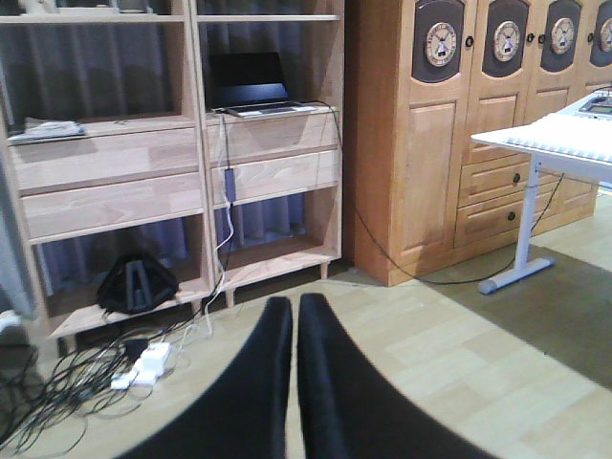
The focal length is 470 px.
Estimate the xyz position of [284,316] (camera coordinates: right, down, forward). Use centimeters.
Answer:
(-0.2, 2.3, 10.3)

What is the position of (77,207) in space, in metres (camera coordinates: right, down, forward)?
(-0.683, -0.012, 1.501)

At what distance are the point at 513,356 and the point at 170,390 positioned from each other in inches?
44.19

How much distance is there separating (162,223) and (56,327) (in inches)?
22.63

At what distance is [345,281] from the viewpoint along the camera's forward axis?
211.3cm

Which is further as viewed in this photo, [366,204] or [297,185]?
[366,204]

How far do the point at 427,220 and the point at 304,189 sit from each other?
0.58 meters

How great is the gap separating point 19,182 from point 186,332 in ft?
2.52

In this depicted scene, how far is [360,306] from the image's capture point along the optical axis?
191.7 cm

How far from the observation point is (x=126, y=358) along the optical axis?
1603mm

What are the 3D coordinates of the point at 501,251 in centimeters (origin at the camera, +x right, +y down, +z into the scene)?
(102.0, 19.9, 236.3)

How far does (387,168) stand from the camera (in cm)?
189.8

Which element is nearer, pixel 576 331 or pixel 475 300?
pixel 576 331

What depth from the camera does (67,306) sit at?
5.737 ft

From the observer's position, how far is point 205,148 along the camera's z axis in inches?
64.32

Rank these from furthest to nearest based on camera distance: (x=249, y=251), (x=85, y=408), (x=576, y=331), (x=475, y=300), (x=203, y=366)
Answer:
1. (x=249, y=251)
2. (x=475, y=300)
3. (x=576, y=331)
4. (x=203, y=366)
5. (x=85, y=408)

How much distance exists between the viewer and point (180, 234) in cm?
207.6

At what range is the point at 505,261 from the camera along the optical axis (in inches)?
88.93

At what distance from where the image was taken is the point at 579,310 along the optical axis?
6.061 feet

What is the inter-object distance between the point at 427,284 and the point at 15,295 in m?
1.66

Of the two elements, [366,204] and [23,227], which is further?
[366,204]

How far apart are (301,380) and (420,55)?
1831mm

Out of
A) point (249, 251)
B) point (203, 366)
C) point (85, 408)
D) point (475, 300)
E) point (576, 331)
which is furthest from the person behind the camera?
point (249, 251)
